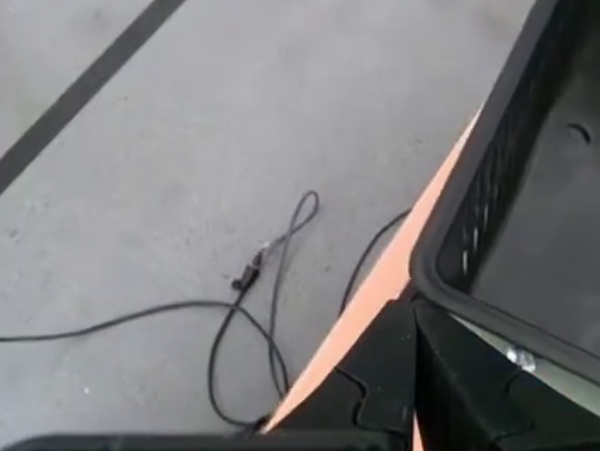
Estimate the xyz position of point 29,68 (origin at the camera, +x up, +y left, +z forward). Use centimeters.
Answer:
(40.2, 68.9, 150.5)

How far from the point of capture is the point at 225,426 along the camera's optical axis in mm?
1116

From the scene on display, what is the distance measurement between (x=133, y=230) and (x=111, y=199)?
9.9cm

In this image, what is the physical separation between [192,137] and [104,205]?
0.257 meters

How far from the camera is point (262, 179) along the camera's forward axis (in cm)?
130.1

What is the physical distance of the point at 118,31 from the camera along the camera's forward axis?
4.964 feet

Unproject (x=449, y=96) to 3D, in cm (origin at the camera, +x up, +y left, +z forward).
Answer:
(31.5, -36.6, 131.6)

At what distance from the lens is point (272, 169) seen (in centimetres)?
130.7

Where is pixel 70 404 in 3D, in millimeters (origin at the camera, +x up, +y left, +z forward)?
(-366, 465, 1175)

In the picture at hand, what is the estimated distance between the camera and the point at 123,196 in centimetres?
133.2

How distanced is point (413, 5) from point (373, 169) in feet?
1.586

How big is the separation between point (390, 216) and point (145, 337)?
58.7cm

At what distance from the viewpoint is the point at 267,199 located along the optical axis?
128.0cm

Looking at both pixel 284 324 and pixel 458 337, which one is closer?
pixel 458 337

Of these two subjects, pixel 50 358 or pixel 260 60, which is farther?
pixel 260 60

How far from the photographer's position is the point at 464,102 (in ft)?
4.278

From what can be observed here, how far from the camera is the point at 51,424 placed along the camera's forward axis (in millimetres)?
1165

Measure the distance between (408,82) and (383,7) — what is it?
0.239m

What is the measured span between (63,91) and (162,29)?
0.293 metres

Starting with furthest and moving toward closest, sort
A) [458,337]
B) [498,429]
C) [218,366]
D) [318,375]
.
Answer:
[218,366], [318,375], [458,337], [498,429]

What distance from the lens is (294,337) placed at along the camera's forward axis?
116.2cm

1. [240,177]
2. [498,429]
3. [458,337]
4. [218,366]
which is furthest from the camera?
[240,177]

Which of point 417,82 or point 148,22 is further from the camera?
point 148,22
